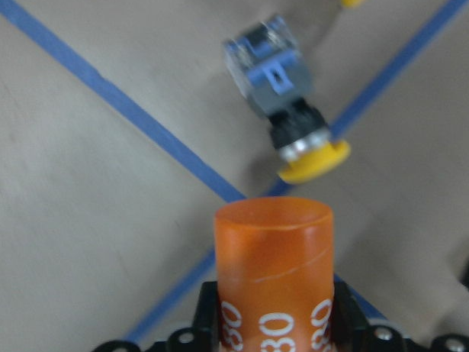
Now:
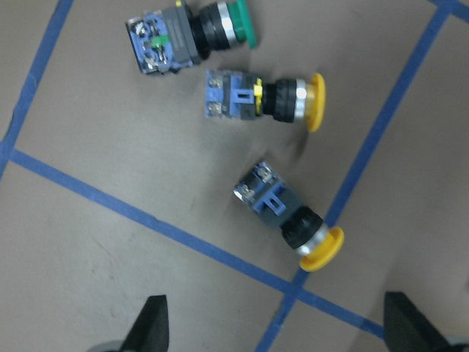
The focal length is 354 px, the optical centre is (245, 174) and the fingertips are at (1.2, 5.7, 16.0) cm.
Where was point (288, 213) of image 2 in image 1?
[289, 98]
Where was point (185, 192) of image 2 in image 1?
[150, 50]
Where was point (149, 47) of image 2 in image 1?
out of view
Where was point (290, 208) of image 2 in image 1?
[296, 92]
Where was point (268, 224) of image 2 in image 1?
[258, 109]
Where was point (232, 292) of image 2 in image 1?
[175, 198]
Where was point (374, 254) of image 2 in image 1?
[362, 192]
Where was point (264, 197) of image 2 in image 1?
[267, 66]
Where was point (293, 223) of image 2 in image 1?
[290, 113]
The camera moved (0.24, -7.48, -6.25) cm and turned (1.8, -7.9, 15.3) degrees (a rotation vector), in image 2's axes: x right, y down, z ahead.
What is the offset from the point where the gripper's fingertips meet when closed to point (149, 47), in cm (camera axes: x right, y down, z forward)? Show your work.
Same point in image 1: out of view, so can't triangulate
Depth ≈ 22.5 cm
Right of the camera = (x - centre x) × depth / focal length = (149 - 245) × 22.5 / 354 = -6.1 cm
Down from the camera = (y - centre y) × depth / focal length = (47 - 174) × 22.5 / 354 = -8.1 cm
Offset = (right, down, depth) - fingertips = (-6.1, -8.1, 22.5) - (1.2, 5.7, 16.0) = (-7.3, -13.8, 6.5) cm
Between the fingers? no
